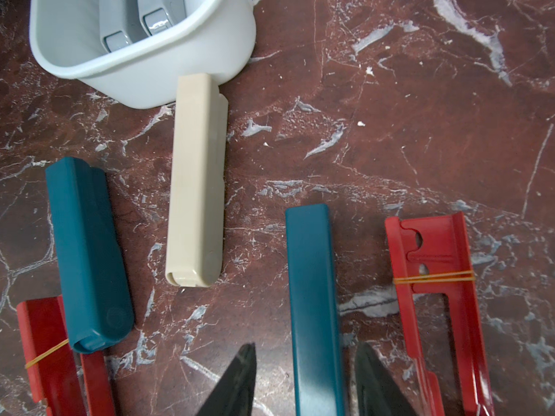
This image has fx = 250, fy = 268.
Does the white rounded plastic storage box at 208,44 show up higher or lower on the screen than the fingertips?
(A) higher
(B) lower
(A) higher

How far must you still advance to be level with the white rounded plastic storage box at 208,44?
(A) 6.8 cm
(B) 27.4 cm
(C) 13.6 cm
(C) 13.6 cm

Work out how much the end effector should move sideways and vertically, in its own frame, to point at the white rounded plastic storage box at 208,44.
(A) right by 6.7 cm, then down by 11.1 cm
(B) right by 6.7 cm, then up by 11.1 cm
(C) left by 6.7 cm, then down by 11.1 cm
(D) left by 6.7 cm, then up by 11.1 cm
(D) left by 6.7 cm, then up by 11.1 cm

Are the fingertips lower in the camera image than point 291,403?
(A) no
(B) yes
(A) no

